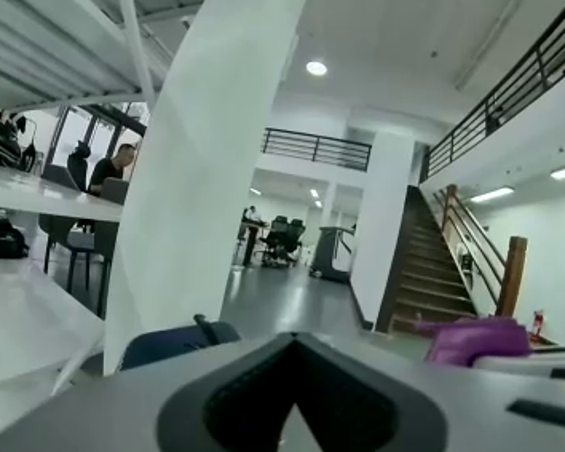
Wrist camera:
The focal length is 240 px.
Which is the far one, the spot at pixel [209, 64] or the spot at pixel [375, 329]?
Answer:
The spot at pixel [375, 329]
Which is the far one, the spot at pixel [436, 35] or the spot at pixel [399, 208]?
Answer:
The spot at pixel [436, 35]
I want to know how far the spot at pixel [399, 208] is from the spot at pixel [497, 59]. Round it.
Answer:
4.2 meters
Tell me the distance between the camera and the spot at pixel [468, 286]. Round it.
Answer:
2.6 meters
How far into the scene is the spot at pixel [497, 59], counting from the camera? Round it.
Answer:
3.0 meters
So how far away from us is the spot at pixel [340, 312] in this picture? Round it.
Answer:
2.7 meters
